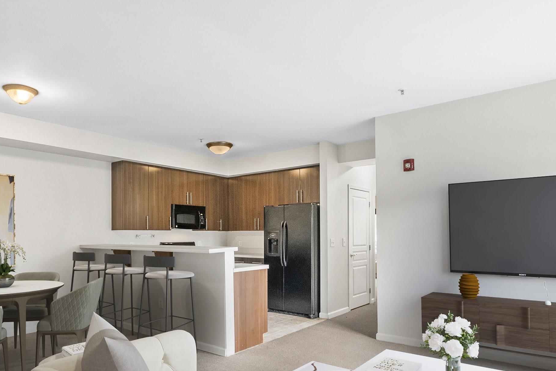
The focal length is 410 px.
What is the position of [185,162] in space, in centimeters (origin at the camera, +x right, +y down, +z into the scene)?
(-149, -34, 640)

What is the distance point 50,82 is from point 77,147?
5.27ft

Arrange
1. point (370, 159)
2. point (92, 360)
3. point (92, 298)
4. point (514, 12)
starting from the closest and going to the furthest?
point (92, 360)
point (514, 12)
point (92, 298)
point (370, 159)

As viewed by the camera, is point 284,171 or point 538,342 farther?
point 284,171

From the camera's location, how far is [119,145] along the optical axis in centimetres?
546

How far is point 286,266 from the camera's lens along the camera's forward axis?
606 cm

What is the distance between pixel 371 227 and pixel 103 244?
4.36 metres

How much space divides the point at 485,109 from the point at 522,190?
0.88 meters

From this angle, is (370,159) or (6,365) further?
(370,159)

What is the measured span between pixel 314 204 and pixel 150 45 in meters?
3.57

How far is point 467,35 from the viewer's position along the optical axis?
304cm

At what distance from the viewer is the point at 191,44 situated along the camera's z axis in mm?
2966

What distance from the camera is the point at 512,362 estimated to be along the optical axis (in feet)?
12.8

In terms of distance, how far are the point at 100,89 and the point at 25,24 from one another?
3.89ft

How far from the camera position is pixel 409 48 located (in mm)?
3206

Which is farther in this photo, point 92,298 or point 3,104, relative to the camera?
point 3,104

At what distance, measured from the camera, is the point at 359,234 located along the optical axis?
21.9 ft

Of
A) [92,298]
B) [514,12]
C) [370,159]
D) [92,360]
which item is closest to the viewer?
[92,360]

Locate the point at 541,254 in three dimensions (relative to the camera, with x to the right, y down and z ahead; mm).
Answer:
(2301, 638, 3804)

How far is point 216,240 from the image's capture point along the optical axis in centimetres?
728

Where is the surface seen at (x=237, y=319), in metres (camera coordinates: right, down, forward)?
(-0.45, 1.44, 4.18)

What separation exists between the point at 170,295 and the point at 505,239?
3.41 m

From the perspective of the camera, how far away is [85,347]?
1.66 metres
